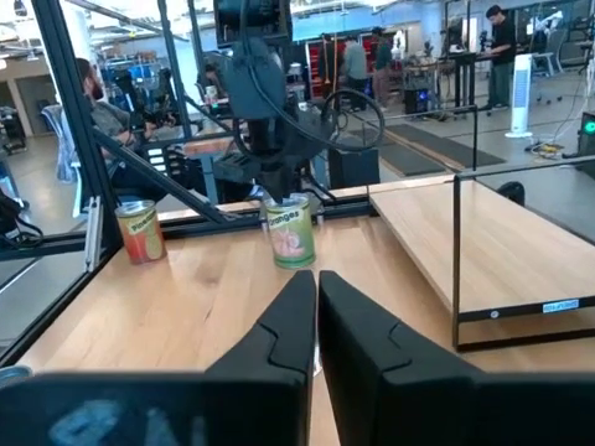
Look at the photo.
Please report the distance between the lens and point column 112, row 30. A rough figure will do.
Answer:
From where the picture was taken, point column 112, row 30 is about 3.8 m away.
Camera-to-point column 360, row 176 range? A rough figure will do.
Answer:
The depth at point column 360, row 176 is 2.7 m.
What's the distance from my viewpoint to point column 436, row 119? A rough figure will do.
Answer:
As far as I can tell, point column 436, row 119 is 5.2 m from the camera.
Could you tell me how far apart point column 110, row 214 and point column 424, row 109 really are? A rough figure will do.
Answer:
A straight line from point column 110, row 214 to point column 424, row 109 would be 4.8 m long.
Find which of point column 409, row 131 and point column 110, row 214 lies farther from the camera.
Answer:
Comparing how far point column 409, row 131 and point column 110, row 214 are from the camera, the farther is point column 409, row 131.
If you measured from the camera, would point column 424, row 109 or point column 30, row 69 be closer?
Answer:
When point column 424, row 109 and point column 30, row 69 are compared by distance to the camera, the closer is point column 30, row 69.
